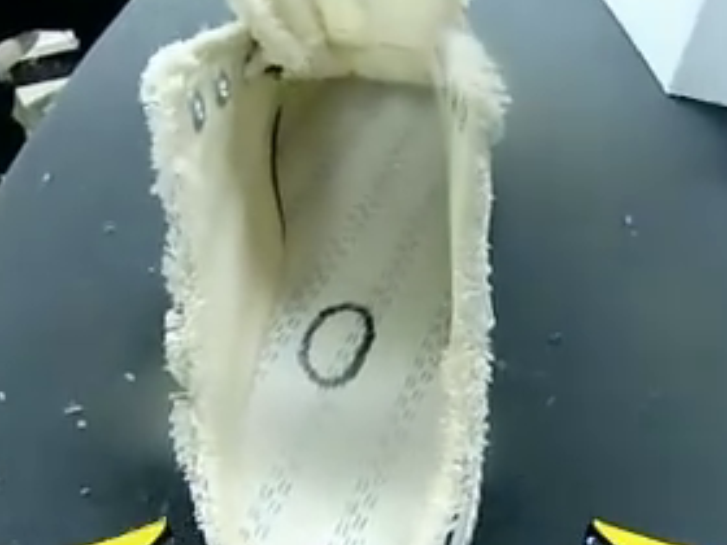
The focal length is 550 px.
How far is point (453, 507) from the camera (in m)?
0.12
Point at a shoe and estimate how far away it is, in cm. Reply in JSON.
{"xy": [325, 286], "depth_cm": 19.2}
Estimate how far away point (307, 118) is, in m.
0.24
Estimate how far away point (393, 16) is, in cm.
15.8
